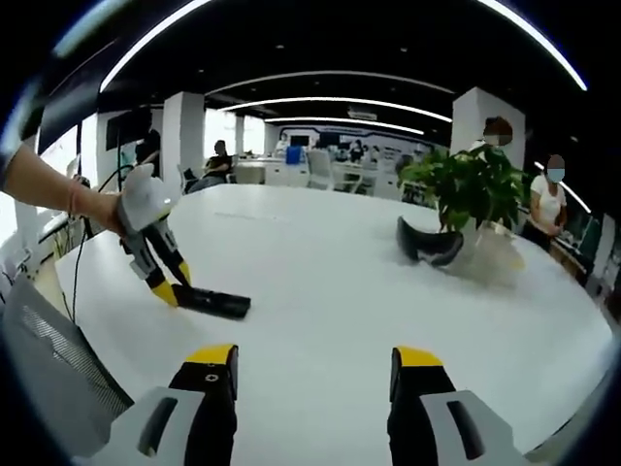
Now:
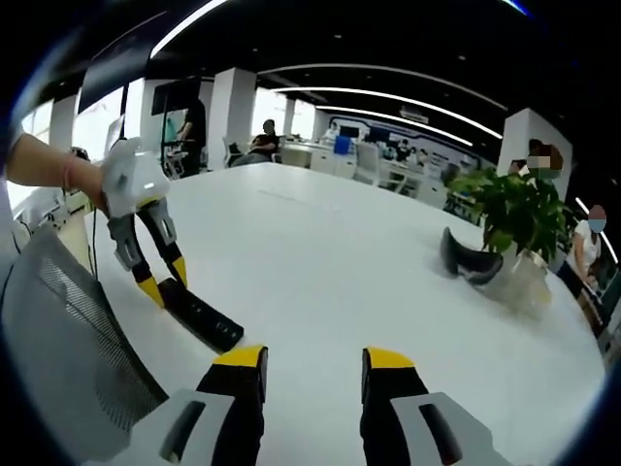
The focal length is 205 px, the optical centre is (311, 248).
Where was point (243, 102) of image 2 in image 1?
[193, 126]
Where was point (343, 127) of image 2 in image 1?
[293, 137]
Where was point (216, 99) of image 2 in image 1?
[167, 126]
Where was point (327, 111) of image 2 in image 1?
[276, 123]
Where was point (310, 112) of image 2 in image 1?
[259, 126]
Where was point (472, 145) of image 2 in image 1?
[423, 133]
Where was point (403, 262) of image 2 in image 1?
[362, 258]
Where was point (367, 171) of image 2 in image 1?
[320, 177]
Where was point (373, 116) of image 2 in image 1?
[322, 122]
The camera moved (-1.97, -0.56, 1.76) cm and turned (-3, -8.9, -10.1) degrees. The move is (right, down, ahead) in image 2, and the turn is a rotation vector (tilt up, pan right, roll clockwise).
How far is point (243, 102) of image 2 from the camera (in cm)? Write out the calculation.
Same point in image 1: (193, 126)
Lens distortion: too large to triangulate
Depth ~ 309.1 cm
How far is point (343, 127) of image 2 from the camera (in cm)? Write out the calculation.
Same point in image 1: (293, 137)
Lens distortion: too large to triangulate
Depth ~ 457.8 cm
